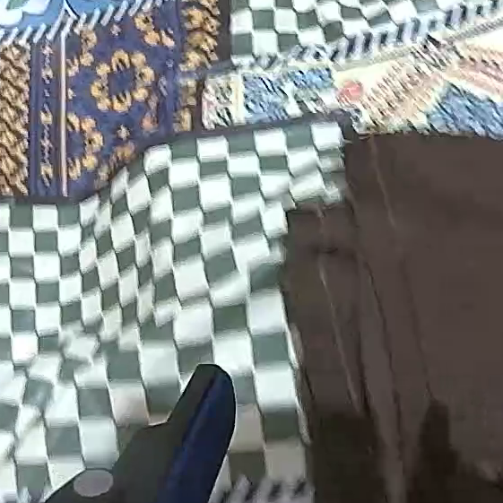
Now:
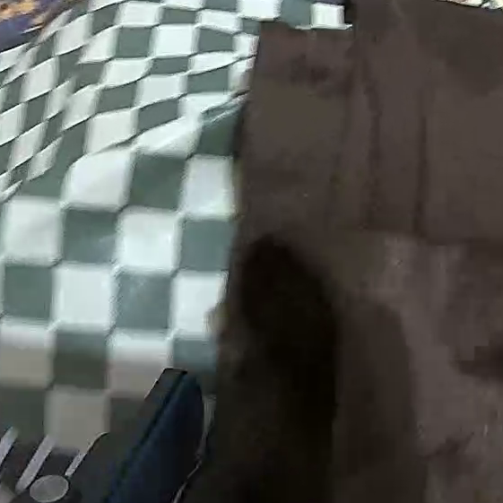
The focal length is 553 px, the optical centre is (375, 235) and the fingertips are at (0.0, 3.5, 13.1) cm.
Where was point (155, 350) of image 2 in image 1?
[252, 420]
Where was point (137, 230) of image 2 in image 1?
[224, 347]
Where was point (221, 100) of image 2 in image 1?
[262, 247]
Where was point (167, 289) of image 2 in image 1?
[252, 383]
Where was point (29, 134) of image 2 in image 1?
[126, 278]
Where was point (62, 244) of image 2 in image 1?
[180, 368]
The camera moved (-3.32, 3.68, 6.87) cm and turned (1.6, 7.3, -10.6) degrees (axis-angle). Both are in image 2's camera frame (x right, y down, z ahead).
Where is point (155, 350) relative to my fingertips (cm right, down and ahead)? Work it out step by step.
In image 1: (252, 420)
Lens distortion: too large to triangulate
Depth by eye ≈ 11.8 cm
Right of the camera ≈ -5.0 cm
Down from the camera ≈ 2.6 cm
Offset = (right, down, depth) - fingertips = (-5.0, 2.6, 11.8) - (0.0, 3.5, 13.1) = (-5.0, -0.9, -1.3) cm
Between the fingers? no
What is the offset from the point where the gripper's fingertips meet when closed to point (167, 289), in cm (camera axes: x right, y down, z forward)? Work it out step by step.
In image 1: (252, 383)
Lens distortion: too large to triangulate
Depth by eye ≈ 12.3 cm
Right of the camera ≈ -4.9 cm
Down from the camera ≈ 1.3 cm
Offset = (right, down, depth) - fingertips = (-4.9, 1.3, 12.3) - (0.0, 3.5, 13.1) = (-4.9, -2.2, -0.8) cm
Between the fingers? no
